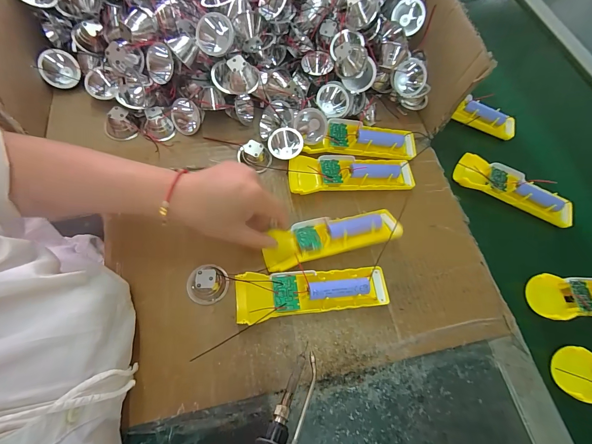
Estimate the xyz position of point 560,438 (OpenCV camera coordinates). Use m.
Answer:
(0.248, 0.203, 0.272)

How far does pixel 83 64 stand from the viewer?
35.3cm

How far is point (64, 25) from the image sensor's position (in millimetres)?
341

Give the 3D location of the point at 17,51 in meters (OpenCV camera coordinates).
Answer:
(-0.310, -0.190, 0.323)

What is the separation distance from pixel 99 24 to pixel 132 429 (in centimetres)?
43.3

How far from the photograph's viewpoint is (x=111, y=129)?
0.359 metres

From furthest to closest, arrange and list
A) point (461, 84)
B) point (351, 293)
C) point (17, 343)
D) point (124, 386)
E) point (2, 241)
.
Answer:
point (461, 84) → point (351, 293) → point (124, 386) → point (2, 241) → point (17, 343)

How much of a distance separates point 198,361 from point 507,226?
44.8cm

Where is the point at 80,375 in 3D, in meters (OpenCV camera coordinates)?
(-0.147, 0.104, 0.198)

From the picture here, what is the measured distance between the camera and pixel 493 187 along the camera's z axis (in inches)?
14.89

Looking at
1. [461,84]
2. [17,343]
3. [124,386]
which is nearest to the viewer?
[17,343]

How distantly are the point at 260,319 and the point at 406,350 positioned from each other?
15.5 centimetres

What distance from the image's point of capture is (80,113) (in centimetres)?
36.2

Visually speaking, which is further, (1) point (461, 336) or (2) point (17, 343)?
(1) point (461, 336)

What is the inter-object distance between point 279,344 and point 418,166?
11.38 inches

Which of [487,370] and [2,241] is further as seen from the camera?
[487,370]

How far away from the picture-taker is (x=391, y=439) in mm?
274

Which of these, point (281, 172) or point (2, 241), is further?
point (281, 172)

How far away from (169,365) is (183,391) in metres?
0.027

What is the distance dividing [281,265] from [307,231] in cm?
5.1

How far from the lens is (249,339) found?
299 millimetres

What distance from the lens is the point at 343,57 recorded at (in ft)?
1.143

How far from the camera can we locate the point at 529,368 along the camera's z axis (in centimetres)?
29.9
